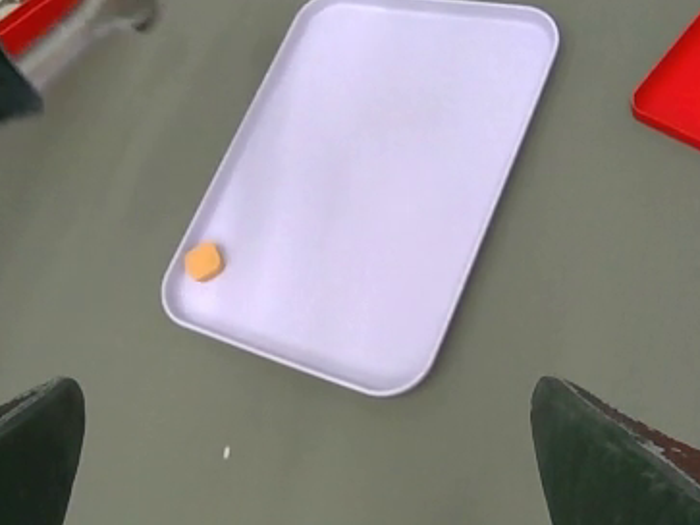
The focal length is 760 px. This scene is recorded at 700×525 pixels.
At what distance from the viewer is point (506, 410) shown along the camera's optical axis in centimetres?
45.8

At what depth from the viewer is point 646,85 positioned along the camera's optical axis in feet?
1.681

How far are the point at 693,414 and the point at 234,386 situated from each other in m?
0.291

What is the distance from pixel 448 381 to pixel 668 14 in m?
0.299

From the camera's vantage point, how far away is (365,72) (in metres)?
0.600

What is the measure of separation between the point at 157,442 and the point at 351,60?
0.331 m

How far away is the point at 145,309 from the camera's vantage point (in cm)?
57.7

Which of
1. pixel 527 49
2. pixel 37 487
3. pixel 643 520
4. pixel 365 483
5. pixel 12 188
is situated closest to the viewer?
pixel 643 520

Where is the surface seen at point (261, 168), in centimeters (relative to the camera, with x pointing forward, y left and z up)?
(59.5, 7.0, 7.3)

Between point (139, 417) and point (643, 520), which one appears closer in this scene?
point (643, 520)

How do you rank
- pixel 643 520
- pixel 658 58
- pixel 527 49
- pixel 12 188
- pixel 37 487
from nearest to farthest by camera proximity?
pixel 643 520, pixel 37 487, pixel 658 58, pixel 527 49, pixel 12 188

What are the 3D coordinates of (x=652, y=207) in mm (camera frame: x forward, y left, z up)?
(481, -190, 34)

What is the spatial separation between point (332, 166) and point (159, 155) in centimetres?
16.4

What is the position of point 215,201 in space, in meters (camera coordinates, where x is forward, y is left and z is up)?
(0.593, 0.106, 0.047)

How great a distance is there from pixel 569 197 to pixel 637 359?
0.117m

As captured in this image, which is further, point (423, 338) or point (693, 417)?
point (423, 338)

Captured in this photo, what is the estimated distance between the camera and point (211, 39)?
0.677m

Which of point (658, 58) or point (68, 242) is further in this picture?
point (68, 242)

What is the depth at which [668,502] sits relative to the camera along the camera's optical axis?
9.2 centimetres

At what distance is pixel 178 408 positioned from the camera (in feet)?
1.747

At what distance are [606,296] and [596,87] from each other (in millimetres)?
155

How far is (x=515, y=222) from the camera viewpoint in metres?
0.507

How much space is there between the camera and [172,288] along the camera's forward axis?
22.38 inches
